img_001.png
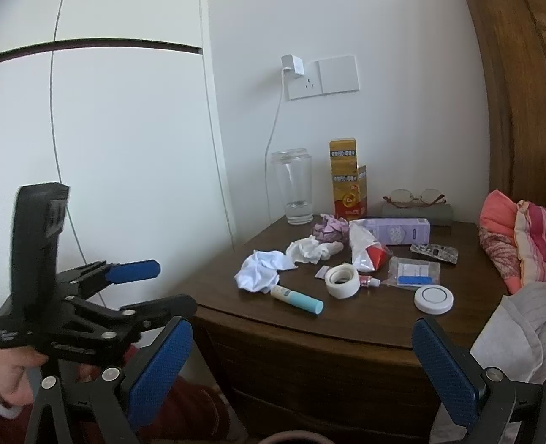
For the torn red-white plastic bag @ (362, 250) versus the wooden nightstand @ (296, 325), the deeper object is the torn red-white plastic bag.
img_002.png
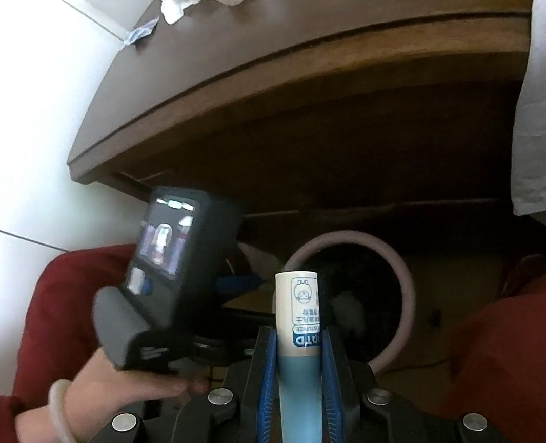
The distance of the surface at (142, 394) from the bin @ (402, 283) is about 27.6 centimeters.
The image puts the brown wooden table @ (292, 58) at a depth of 14.2 centimeters.
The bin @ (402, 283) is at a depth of 31.7 centimeters.
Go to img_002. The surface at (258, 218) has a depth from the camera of 41.3 centimeters.
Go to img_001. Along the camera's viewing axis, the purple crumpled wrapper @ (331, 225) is 43.0 centimeters out.
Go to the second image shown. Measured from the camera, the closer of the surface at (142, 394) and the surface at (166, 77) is the surface at (142, 394).
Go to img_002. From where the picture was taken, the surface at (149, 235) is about 18.8 centimeters away.
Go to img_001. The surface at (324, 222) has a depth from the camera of 46.1 centimeters.
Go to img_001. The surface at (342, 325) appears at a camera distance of 26.1 centimeters.
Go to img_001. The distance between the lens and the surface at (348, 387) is 25.7 centimeters.
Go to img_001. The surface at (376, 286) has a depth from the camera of 30.9 centimeters.
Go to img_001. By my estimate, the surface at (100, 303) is 41.9 centimeters from the camera.
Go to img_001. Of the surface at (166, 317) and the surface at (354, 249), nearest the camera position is the surface at (166, 317).
